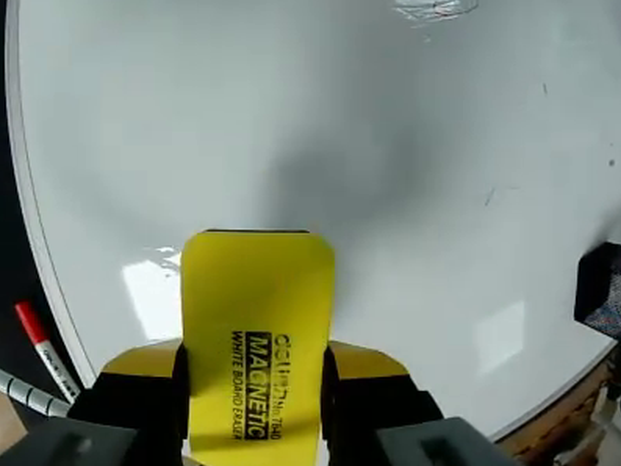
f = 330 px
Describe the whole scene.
A gripper with black and yellow fingers holds a yellow whiteboard eraser in front of a glossy white board with a few small dark marks on it. A red and white marker lies beside the board at the lower left, and a dark object sits at the right edge. Light reflects off the board in bright patches.
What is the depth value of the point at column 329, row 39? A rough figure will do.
8 inches
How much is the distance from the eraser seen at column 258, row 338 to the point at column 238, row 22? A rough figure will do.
8 inches
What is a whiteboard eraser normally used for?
It is used to wipe marker writing off a whiteboard.
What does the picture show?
A gripper holds a yellow magnetic whiteboard eraser over a white, glossy board.
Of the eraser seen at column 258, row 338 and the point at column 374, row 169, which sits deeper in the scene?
the point at column 374, row 169
